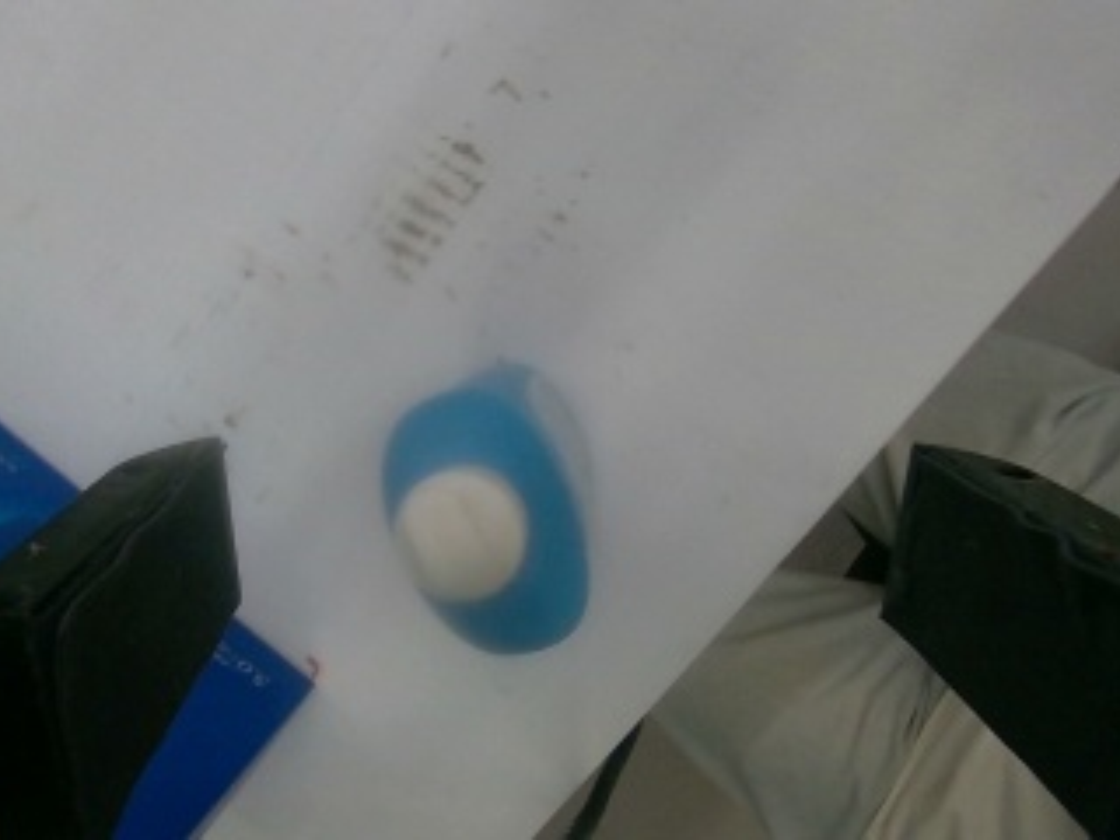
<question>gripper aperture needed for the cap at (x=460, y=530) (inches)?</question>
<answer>1.2 in</answer>
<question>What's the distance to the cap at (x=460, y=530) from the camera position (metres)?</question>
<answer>0.179 m</answer>
